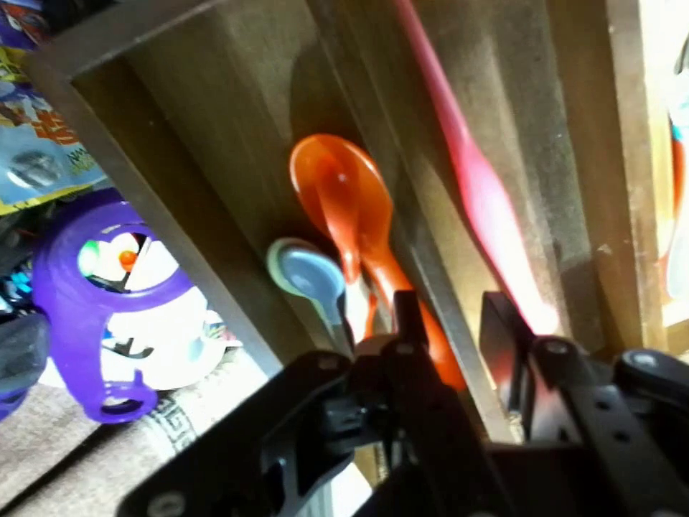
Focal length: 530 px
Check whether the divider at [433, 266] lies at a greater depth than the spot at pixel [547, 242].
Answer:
No.
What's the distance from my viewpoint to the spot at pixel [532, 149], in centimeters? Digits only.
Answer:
20.2
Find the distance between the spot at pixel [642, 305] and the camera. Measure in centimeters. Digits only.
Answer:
19.5
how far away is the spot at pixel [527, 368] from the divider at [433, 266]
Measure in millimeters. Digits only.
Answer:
55
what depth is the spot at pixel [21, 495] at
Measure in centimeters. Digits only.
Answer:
75.4
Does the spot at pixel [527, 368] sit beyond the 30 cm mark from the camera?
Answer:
No.
